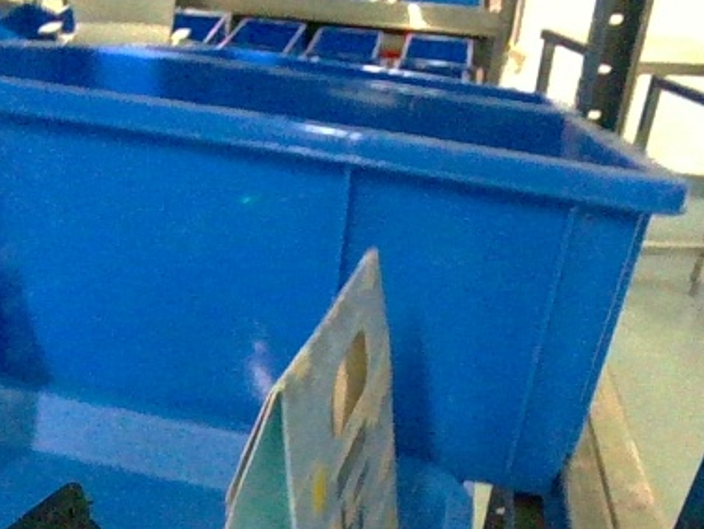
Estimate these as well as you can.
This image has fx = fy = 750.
Q1. how far is the hand from the large blue bin @ (218, 168) at the finger tips
A1. About 26.4 centimetres

